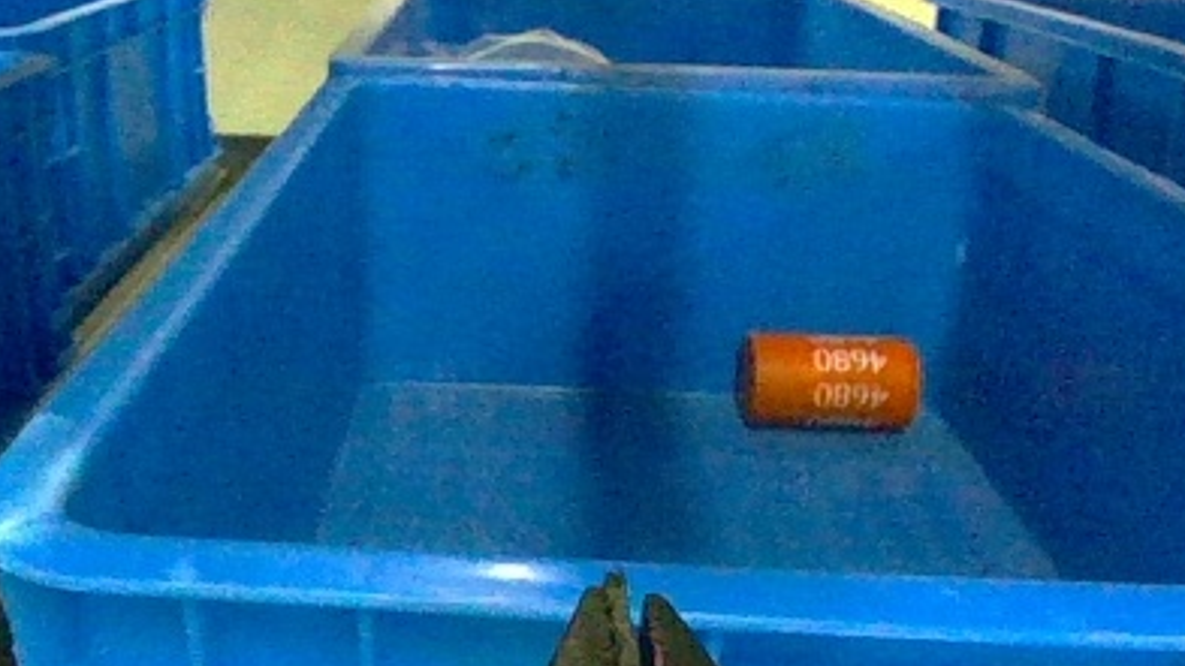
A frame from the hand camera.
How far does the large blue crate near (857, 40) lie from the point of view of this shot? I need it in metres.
Somewhere near 0.858 metres.

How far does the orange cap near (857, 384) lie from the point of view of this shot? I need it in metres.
Somewhere near 0.565 metres.

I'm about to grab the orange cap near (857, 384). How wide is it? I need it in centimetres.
Around 4.3 centimetres across.

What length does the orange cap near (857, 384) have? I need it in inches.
I'd say 3.3 inches.

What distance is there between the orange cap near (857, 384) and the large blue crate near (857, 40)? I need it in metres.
That's roughly 0.386 metres.

